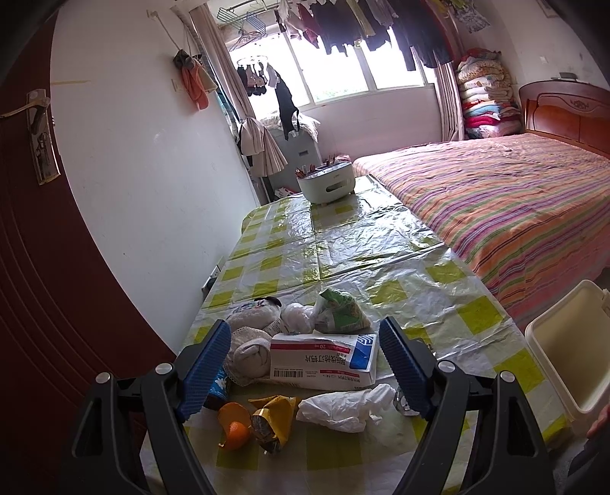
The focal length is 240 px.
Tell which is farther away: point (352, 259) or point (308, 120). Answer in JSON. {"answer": "point (308, 120)"}
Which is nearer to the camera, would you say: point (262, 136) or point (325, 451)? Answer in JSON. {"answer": "point (325, 451)"}
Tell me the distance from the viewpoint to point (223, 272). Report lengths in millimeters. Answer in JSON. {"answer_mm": 605}
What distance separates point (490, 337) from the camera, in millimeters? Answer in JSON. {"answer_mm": 207}
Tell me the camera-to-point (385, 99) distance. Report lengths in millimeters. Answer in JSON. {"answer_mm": 2140}
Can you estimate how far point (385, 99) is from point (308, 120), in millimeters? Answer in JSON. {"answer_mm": 1039}
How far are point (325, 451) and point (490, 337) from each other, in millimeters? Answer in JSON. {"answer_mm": 231}
